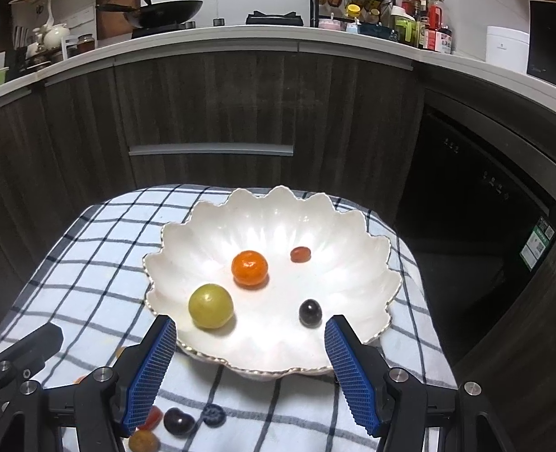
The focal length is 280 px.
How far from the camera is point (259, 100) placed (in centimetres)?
79.4

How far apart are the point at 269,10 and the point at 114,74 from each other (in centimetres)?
79.1

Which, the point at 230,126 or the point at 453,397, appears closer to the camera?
the point at 453,397

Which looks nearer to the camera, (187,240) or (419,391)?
(419,391)

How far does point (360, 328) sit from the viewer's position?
0.851 ft

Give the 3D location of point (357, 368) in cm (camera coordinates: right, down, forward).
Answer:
(2.7, 4.6, 8.1)

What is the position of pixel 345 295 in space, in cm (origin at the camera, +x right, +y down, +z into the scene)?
(8.3, 8.3, 32.4)

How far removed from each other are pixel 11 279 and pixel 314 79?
124.3cm

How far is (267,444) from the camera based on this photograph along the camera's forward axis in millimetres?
191

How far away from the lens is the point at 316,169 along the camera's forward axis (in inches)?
36.72

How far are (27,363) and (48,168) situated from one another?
45.47 inches

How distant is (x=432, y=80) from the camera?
0.65 meters

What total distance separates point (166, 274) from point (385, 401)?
287 mm

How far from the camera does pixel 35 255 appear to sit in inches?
31.03

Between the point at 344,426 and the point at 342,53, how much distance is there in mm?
857

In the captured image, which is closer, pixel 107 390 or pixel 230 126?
pixel 107 390

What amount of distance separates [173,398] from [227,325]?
10.2cm

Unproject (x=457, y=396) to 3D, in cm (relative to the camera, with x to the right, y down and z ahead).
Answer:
(6.1, 5.3, 6.4)

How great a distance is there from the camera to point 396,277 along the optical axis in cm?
27.5

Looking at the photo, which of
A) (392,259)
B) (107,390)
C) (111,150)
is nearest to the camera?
(107,390)

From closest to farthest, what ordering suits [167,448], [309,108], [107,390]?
[107,390] < [167,448] < [309,108]

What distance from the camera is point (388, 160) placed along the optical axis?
0.90m

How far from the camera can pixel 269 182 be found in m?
0.97
